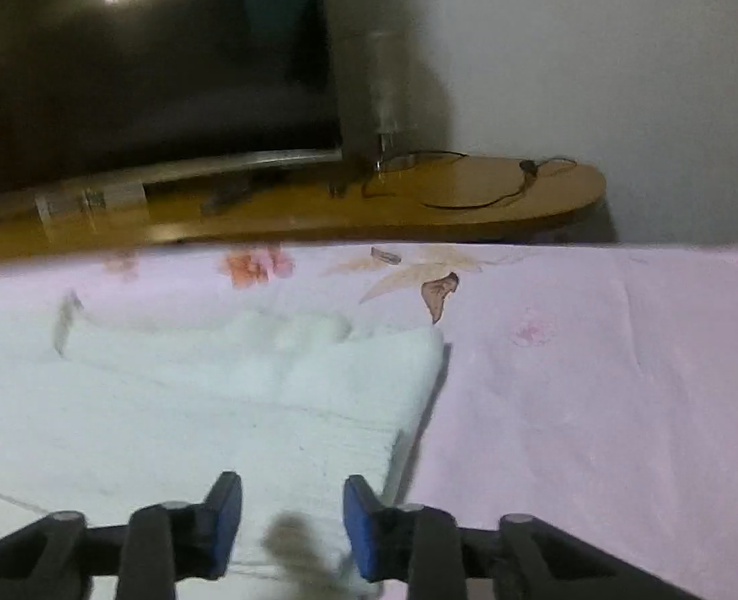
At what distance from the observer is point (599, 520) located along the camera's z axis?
0.167 metres

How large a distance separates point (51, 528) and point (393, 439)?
150 millimetres

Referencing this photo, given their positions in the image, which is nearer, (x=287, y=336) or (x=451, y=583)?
(x=451, y=583)

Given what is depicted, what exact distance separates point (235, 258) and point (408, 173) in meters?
0.569

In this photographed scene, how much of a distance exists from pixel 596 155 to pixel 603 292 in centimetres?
83.4

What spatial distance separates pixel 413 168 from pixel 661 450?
0.787m

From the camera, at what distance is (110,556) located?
74 millimetres

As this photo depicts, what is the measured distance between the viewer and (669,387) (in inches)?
9.28

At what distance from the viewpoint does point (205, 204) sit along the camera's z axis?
2.645 ft

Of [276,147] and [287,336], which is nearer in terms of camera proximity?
[287,336]

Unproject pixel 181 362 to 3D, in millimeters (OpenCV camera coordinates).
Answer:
(-104, 33, 263)

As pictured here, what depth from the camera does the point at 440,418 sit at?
0.724 ft

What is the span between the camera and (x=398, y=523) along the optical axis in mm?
97

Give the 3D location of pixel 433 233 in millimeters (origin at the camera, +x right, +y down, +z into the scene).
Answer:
(89, -92, 686)

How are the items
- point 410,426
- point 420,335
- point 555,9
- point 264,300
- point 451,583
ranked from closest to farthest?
point 451,583, point 410,426, point 420,335, point 264,300, point 555,9

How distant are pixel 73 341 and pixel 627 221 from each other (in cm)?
114.9

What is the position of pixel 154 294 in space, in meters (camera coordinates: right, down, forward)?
(-0.154, -0.007, 0.340)

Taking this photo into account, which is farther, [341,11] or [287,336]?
[341,11]

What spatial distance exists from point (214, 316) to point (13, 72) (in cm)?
91.7

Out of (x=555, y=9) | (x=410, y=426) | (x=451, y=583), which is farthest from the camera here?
(x=555, y=9)

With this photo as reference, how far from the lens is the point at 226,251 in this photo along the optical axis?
399mm

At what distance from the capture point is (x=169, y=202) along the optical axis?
0.853m

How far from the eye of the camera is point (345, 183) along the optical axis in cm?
84.7
